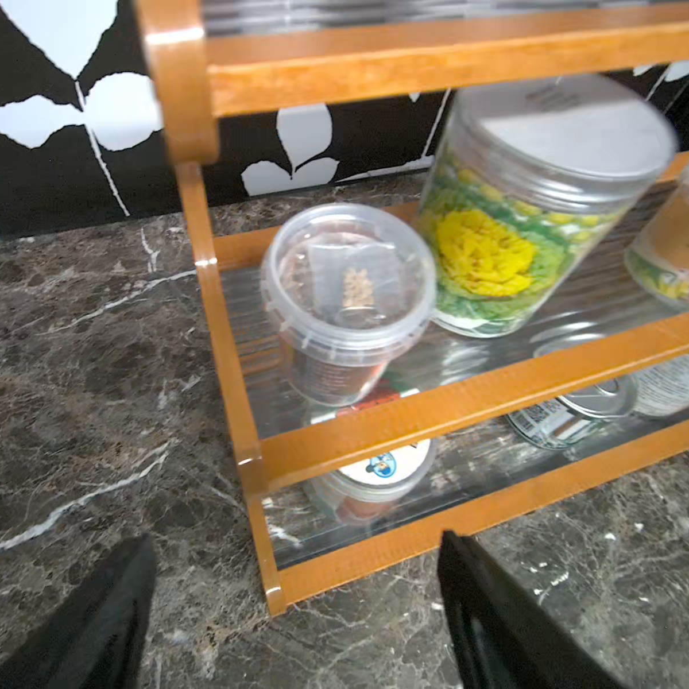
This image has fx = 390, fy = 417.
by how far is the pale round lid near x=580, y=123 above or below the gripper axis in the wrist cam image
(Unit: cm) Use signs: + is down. -8.9
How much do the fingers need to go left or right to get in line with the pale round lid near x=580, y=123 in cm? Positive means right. +11.0
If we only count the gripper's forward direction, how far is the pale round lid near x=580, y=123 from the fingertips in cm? 10.6
